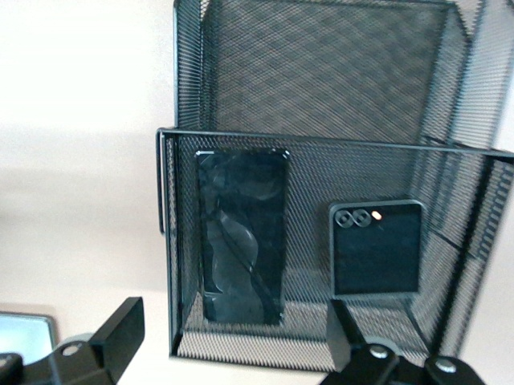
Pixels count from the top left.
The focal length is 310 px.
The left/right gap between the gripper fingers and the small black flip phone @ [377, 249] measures 106 mm right.
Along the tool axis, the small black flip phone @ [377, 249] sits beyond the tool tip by 83 mm.
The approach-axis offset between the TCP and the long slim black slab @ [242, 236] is 140 mm.
